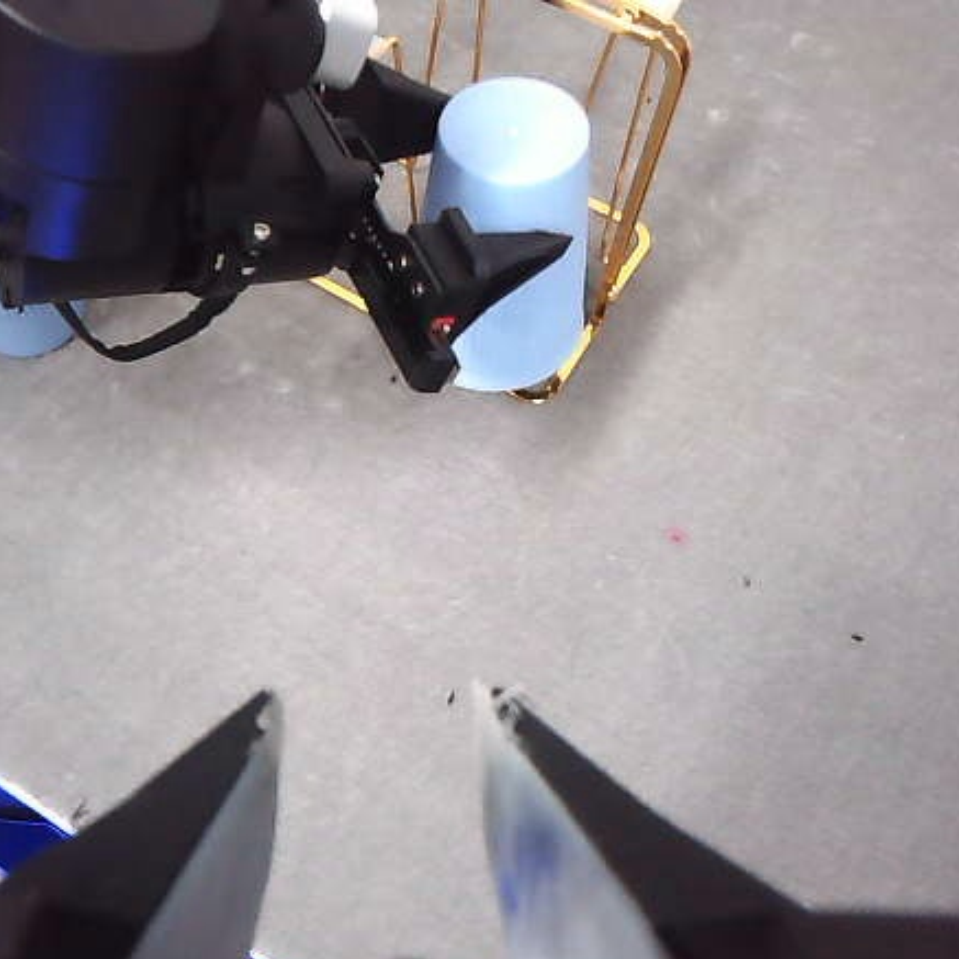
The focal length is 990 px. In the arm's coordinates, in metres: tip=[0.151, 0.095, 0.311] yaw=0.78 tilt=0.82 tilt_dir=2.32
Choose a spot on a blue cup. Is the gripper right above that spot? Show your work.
Blue cup: at (512, 137)
Spot straight below the gripper: (357, 927)
Offset right in the picture: about 0.045 m
Offset up in the picture: about 0.258 m
Picture right, in the arm's axes = (cos(yaw), sin(yaw)) = (cos(0.78), sin(0.78)) = (0.711, 0.703)
Picture up, in the arm's axes = (-sin(yaw), cos(yaw)) = (-0.703, 0.711)
Move = offset right * picture right + offset up * picture up = 0.045 * (0.711, 0.703) + 0.258 * (-0.703, 0.711) = (-0.149, 0.215) m
New position = tip + move = (0.151, 0.095) + (-0.149, 0.215) = (0.002, 0.310) m
Length of the move = sqrt((-0.149)^2 + 0.215^2) = 0.262 m
Lined up (within 0.02 m)? 0.262 >= 0.02, so no
